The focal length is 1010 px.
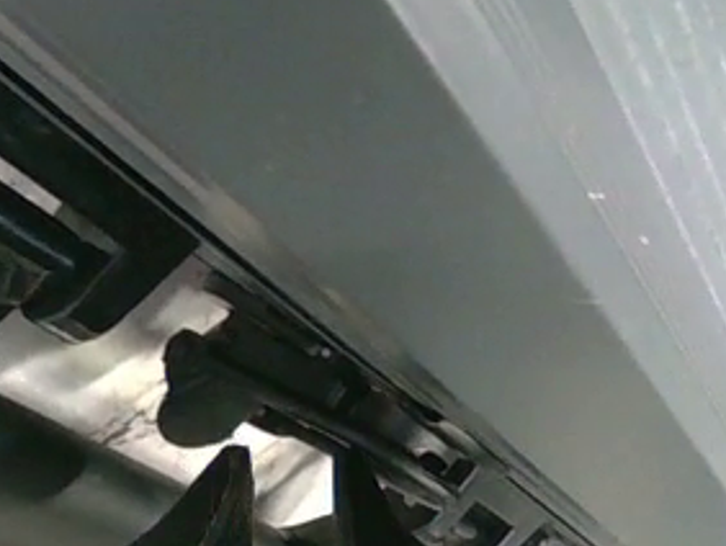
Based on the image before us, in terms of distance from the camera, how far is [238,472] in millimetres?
132

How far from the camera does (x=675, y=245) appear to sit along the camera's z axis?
0.293 feet

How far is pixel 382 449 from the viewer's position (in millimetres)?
145

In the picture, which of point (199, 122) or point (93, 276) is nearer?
point (199, 122)

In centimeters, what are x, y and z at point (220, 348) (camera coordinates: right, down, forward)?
(-2.2, 1.2, 15.5)

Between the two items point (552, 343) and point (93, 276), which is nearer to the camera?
point (552, 343)

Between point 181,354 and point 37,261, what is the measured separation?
0.05 m

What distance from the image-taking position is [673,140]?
0.275ft

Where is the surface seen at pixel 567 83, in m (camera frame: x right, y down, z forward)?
(0.014, -0.013, 0.072)

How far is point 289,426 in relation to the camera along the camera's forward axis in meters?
0.16

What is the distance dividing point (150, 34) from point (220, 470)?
3.44 inches

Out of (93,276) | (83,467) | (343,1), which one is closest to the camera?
(343,1)

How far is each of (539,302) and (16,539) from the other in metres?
0.10

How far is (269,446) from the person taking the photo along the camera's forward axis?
0.21 meters

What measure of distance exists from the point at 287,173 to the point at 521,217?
0.062ft

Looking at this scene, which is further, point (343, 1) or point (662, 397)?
point (662, 397)

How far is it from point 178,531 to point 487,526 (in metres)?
0.10

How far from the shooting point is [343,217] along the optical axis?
7.0 centimetres

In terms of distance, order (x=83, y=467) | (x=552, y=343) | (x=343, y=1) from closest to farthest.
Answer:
(x=343, y=1), (x=552, y=343), (x=83, y=467)

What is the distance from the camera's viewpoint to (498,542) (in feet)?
0.66

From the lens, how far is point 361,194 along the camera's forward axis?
6.8 centimetres

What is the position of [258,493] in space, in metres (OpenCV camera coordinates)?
(-0.023, 0.048, 0.216)
